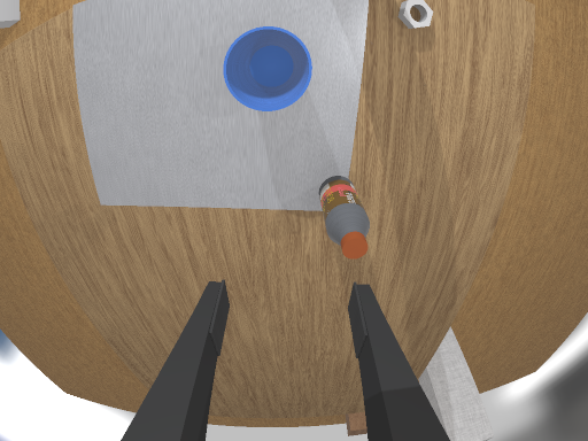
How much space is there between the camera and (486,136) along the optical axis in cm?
38.2

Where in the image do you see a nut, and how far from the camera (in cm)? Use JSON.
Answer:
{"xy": [423, 10], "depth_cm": 27.7}

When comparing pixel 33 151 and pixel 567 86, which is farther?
pixel 567 86

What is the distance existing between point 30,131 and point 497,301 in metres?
3.025

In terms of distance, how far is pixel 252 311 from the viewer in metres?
0.583

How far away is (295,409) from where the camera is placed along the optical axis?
91.7cm

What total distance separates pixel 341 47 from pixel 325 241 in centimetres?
30.8

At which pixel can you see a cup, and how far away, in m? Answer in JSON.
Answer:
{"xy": [268, 68], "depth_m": 0.330}

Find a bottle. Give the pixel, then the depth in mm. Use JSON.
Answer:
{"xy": [345, 216], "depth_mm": 334}

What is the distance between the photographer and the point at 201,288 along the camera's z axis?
0.544 meters

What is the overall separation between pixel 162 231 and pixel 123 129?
189 mm

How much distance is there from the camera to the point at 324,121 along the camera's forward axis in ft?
1.230

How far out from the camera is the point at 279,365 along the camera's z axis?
0.715 m

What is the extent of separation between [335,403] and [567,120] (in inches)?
83.57

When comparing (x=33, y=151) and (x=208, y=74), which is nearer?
(x=208, y=74)

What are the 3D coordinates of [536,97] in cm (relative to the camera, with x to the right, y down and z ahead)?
(140.5, -71.4, 112.6)

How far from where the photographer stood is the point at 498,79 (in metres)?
0.330

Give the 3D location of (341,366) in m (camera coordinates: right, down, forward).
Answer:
(0.135, 0.414, 0.731)

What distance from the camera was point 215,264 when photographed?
509 mm

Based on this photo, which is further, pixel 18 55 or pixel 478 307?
pixel 478 307
